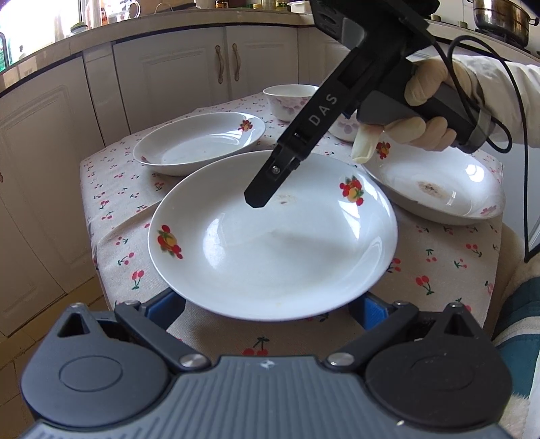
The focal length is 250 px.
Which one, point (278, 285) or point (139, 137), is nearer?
point (278, 285)

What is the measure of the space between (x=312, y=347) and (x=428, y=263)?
0.370 ft

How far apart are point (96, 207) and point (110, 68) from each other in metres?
0.51

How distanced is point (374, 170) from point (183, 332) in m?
0.23

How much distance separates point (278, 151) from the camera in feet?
0.47

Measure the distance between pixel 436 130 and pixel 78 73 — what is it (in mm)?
745

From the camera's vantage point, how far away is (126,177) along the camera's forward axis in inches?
11.62

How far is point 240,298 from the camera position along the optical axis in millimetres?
145

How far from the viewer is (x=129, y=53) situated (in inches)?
19.25

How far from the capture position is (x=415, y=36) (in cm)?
9.9

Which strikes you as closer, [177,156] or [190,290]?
[190,290]

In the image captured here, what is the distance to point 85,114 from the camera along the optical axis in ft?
1.62

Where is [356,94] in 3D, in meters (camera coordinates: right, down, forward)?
(0.048, -0.072, 0.118)

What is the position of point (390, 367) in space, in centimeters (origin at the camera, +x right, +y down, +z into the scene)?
(3.1, 3.6, 5.1)

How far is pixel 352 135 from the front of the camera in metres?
0.31

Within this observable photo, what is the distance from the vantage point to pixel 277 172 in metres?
0.15

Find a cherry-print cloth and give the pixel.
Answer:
[438, 263]

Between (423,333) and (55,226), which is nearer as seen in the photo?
(423,333)
